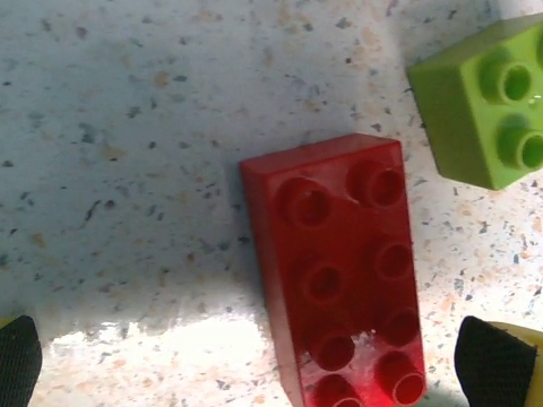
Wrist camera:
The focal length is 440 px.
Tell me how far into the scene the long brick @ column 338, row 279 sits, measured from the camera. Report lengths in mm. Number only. 94
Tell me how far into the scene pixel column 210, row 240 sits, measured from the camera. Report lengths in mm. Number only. 105
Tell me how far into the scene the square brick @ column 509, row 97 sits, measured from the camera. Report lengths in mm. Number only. 97
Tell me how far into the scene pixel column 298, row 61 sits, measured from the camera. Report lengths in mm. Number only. 102
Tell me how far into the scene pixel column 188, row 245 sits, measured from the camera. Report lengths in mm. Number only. 104
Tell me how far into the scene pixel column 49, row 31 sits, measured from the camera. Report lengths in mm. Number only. 84
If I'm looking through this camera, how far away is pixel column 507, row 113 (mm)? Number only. 100
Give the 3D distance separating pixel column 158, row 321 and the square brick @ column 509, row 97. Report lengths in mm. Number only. 94
